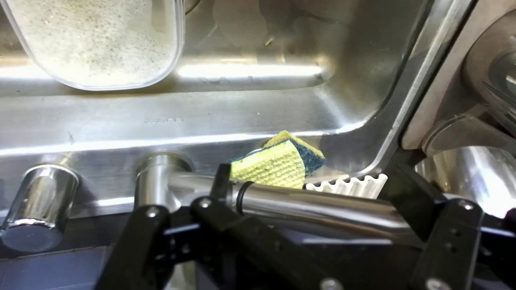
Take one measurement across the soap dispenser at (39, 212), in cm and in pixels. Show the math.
True span ≈ 7.8 cm
Endpoints: (22, 252), (59, 166)
Span in pixels = sqrt((59 - 22)^2 + (252 - 166)^2) = 94 px
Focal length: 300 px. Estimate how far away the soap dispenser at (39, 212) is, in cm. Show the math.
Depth = focal length * true span / span in pixels = 300 * 7.8 / 94 = 24.9 cm
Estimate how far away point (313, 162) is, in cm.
31.7
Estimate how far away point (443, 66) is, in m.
0.296
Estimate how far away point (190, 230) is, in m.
0.111
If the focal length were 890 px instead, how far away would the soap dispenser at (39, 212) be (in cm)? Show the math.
Depth = focal length * true span / span in pixels = 890 * 7.8 / 94 = 73.9 cm
